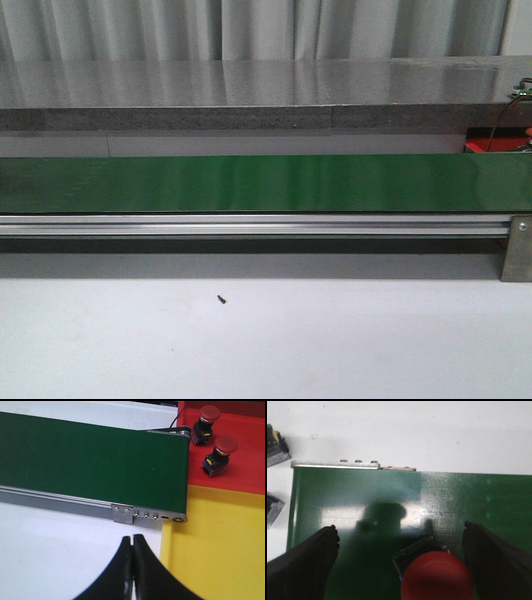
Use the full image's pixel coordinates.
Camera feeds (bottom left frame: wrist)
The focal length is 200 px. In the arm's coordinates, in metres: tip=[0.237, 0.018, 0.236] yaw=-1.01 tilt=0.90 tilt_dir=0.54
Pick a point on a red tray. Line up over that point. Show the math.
Red tray: pixel (249, 471)
Where the gripper would land: (133, 594)
Offset right in the picture: about 0.238 m
Offset up in the picture: about 0.220 m
Picture right, in the arm's axes = (cos(yaw), sin(yaw)) = (cos(-1.01), sin(-1.01)) = (0.532, -0.847)
Picture up, in the arm's axes = (-sin(yaw), cos(yaw)) = (0.847, 0.532)
Move = offset right * picture right + offset up * picture up = 0.238 * (0.532, -0.847) + 0.220 * (0.847, 0.532) = (0.313, -0.085) m
New position = tip + move = (0.237, 0.018) + (0.313, -0.085) = (0.550, -0.067) m
Length of the move = sqrt(0.313^2 + (-0.085)^2) = 0.324 m
Lined up already (within 0.02 m)? 0.324 >= 0.02, so no
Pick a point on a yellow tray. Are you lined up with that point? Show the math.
Yellow tray: pixel (215, 550)
Where the gripper would land: (133, 594)
Offset right in the picture: about 0.137 m
Offset up in the picture: about 0.064 m
Picture right, in the arm's axes = (cos(yaw), sin(yaw)) = (cos(-1.01), sin(-1.01)) = (0.532, -0.847)
Picture up, in the arm's axes = (-sin(yaw), cos(yaw)) = (0.847, 0.532)
Move = offset right * picture right + offset up * picture up = 0.137 * (0.532, -0.847) + 0.064 * (0.847, 0.532) = (0.127, -0.082) m
New position = tip + move = (0.237, 0.018) + (0.127, -0.082) = (0.364, -0.064) m
Length of the move = sqrt(0.127^2 + (-0.082)^2) = 0.151 m
Lined up (within 0.02 m)? 0.151 >= 0.02, so no
